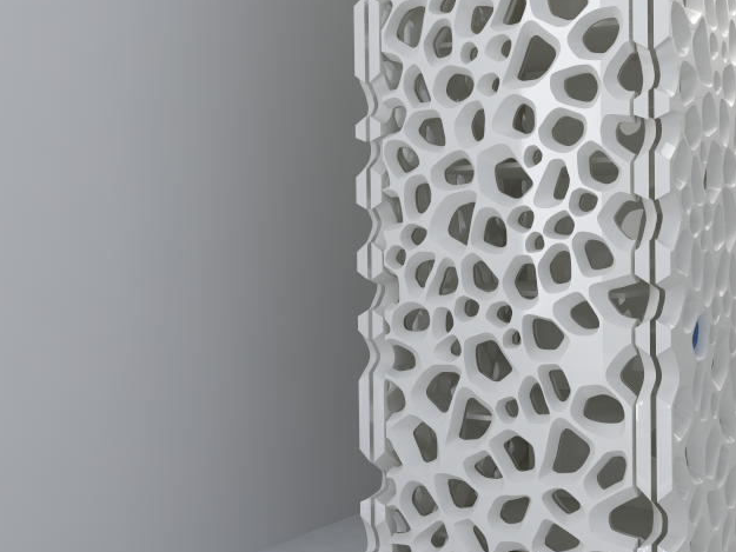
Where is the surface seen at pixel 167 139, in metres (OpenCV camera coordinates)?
(-0.91, -0.62, 4.70)

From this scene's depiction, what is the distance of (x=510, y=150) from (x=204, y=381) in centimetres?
196

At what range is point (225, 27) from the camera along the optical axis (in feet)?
16.4

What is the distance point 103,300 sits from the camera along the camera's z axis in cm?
440

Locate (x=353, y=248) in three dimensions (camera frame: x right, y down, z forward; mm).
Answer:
(-81, -154, 5907)

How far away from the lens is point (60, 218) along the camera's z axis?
13.8 ft

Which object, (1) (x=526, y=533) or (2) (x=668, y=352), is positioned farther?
(1) (x=526, y=533)

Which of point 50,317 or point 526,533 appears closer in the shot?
point 526,533

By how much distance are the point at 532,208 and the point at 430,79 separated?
653 millimetres

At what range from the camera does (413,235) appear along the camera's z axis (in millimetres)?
4106

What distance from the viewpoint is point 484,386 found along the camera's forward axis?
389 cm

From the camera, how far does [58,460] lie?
13.8ft

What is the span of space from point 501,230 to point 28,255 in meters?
2.15

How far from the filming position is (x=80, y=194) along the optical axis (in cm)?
429

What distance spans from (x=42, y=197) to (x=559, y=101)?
2046mm

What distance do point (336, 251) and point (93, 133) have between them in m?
1.79

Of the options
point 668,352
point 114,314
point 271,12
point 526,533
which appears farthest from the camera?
point 271,12

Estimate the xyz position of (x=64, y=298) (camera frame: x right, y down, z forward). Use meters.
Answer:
(-1.24, 0.09, 4.23)

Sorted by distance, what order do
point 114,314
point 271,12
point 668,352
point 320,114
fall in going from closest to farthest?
point 668,352 → point 114,314 → point 271,12 → point 320,114

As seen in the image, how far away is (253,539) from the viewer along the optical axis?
522 centimetres

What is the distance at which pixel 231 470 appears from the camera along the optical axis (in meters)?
5.08

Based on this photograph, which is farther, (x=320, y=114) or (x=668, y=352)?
(x=320, y=114)

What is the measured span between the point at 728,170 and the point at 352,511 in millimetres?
2927
